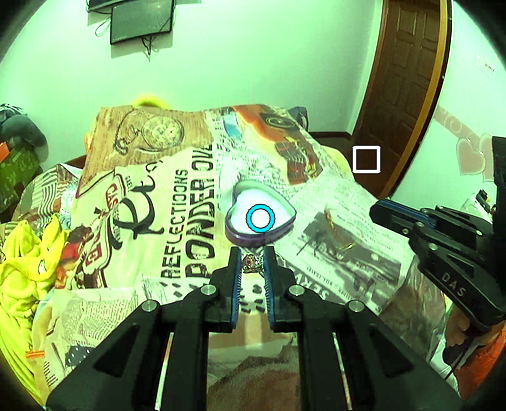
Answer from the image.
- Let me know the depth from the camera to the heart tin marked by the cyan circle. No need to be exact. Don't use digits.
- Twenty-seven centimetres.
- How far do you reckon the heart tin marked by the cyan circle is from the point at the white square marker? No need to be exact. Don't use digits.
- Two hundred centimetres.
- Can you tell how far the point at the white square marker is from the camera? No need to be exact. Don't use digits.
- One hundred seventy-nine centimetres.
